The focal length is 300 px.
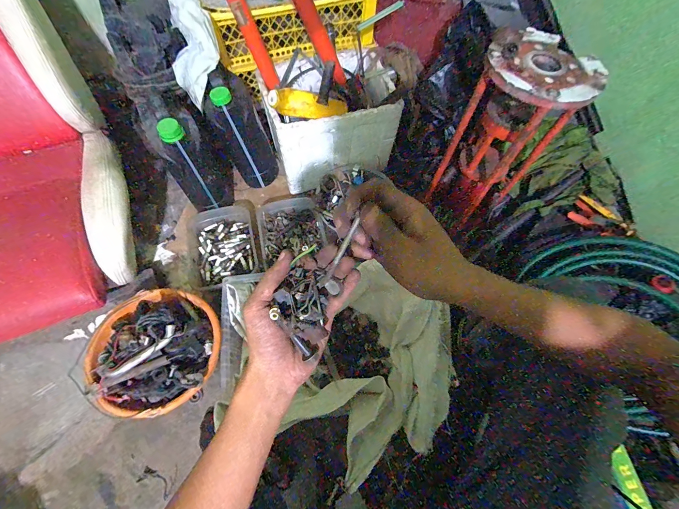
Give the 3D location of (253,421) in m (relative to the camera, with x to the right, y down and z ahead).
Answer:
(-0.072, 0.141, 0.256)

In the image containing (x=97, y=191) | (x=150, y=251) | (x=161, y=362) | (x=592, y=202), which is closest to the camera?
(x=161, y=362)

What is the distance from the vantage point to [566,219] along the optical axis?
72.0cm

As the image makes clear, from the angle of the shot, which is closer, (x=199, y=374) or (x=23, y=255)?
(x=199, y=374)

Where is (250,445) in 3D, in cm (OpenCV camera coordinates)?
(-7.3, 15.8, 25.1)

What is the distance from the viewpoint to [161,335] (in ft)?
1.843

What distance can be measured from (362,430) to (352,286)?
40.8 centimetres

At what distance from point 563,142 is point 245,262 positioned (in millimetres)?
819

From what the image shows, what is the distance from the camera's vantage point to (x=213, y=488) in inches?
9.28

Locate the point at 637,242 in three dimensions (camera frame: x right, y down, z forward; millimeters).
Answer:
(620, -25, 631)

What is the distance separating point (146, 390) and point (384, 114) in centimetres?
79.4

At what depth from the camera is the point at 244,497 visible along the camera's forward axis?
243 millimetres

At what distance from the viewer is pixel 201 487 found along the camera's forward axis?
0.778 ft

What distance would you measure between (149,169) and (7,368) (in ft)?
1.944

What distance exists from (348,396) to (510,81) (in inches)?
24.94

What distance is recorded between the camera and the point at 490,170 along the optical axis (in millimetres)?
720

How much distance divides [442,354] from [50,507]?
2.810 ft

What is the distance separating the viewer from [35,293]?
0.829 metres

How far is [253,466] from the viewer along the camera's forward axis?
250 millimetres

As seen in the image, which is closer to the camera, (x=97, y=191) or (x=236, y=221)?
(x=97, y=191)

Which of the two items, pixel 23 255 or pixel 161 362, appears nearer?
pixel 161 362

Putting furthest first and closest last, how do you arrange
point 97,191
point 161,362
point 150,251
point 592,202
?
point 150,251
point 592,202
point 97,191
point 161,362

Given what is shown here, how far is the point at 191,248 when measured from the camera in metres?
0.825
